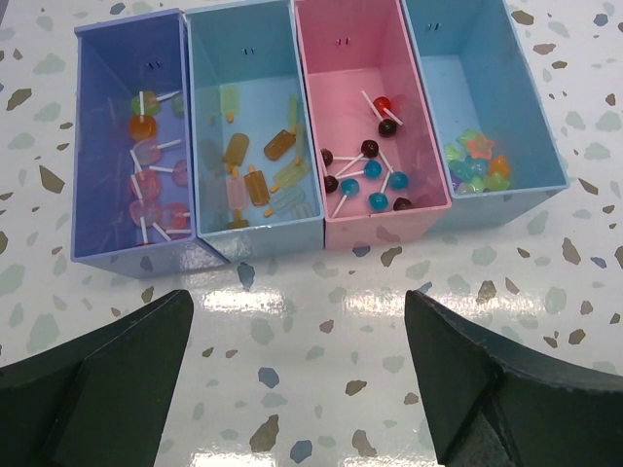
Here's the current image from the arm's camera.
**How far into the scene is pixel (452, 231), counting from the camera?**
0.289 m, roughly.

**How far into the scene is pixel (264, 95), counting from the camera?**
0.323 m, roughly.

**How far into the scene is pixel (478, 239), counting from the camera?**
0.287 m, roughly.

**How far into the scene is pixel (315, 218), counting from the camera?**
0.218 m, roughly.

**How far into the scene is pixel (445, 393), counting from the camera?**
0.103 m, roughly.

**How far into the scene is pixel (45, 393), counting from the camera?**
0.068 m, roughly.

